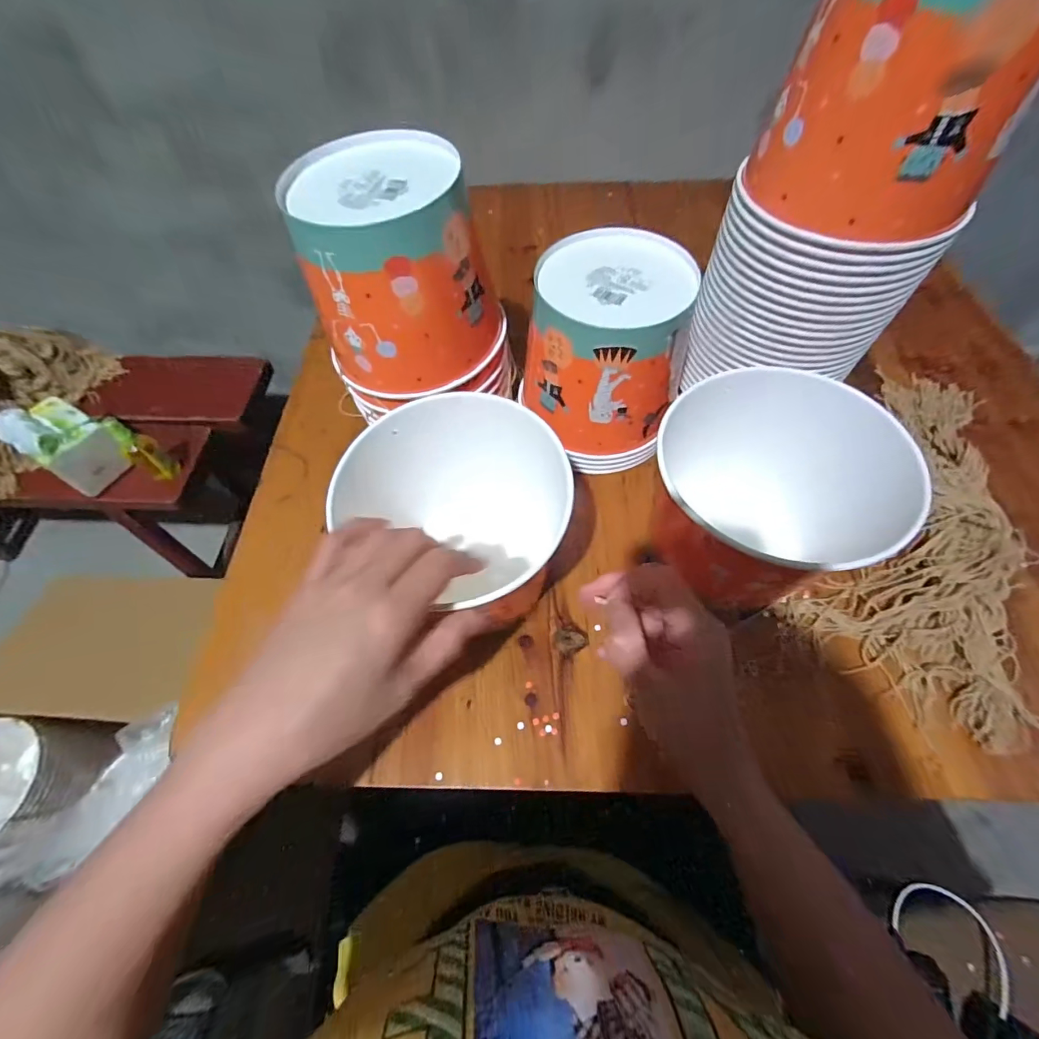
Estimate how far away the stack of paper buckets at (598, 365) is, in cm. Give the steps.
Endpoints: (633, 227), (581, 473)
True size ≈ 24.0 cm
Size in the image = sqrt((633 - 581)^2 + (473 - 227)^2) = 251 px
Focal length ≈ 440 px
Depth = focal length * true size / size in the image = 440 * 24.0 / 251 = 42.1 cm
